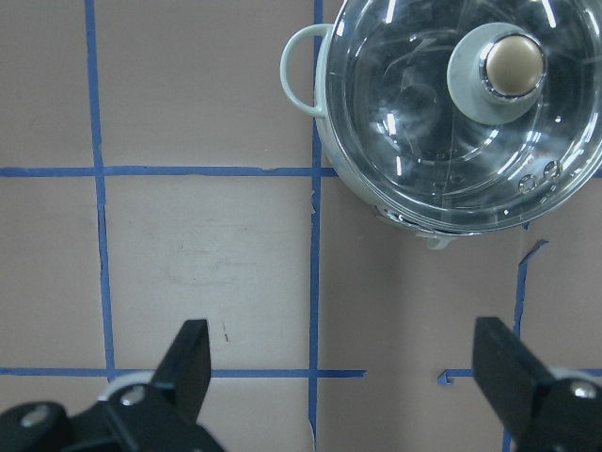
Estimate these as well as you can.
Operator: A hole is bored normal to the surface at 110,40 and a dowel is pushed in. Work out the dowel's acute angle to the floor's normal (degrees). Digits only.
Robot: 0
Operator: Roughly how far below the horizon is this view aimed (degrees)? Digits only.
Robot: 85
